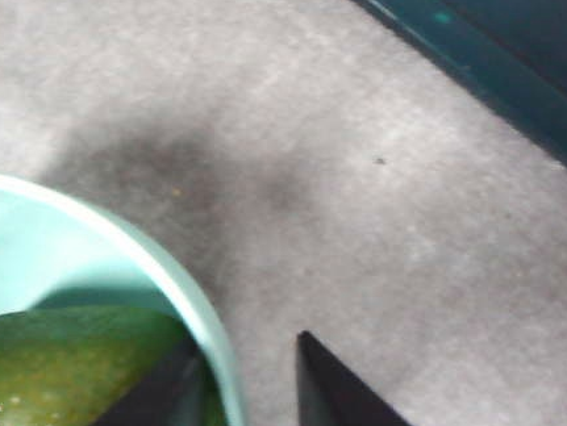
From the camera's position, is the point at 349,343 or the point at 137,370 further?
the point at 349,343

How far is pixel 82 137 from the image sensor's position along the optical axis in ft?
0.55

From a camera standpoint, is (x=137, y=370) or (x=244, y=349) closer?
(x=137, y=370)

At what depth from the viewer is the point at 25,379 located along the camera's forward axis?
11.9 centimetres

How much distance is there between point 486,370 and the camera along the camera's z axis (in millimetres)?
158

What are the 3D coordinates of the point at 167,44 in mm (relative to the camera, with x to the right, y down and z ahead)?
(-32, -47, 162)

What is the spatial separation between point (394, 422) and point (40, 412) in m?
0.07

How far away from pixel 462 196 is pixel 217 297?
0.07 m

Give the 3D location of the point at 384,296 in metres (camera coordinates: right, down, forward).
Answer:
(0.027, 0.022, 0.160)

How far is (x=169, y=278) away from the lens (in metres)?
0.11

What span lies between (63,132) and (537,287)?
134 mm

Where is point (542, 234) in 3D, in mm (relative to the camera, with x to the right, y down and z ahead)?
(65, 5, 154)

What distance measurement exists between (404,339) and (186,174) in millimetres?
74

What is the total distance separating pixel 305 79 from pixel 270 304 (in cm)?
6.2

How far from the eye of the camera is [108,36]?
0.16 meters

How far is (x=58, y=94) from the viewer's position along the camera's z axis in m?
0.17

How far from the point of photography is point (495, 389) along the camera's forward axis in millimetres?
158

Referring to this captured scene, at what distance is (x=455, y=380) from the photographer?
6.27 inches

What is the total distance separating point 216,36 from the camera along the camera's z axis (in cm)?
16.0

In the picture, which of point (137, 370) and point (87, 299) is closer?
point (137, 370)

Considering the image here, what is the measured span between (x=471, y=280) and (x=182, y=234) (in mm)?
78
